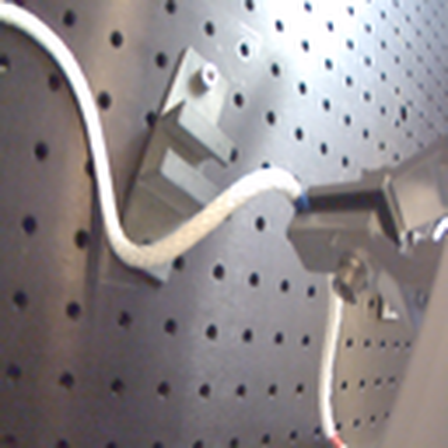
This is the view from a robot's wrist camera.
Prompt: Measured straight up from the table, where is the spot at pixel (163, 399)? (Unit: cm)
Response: 0.0

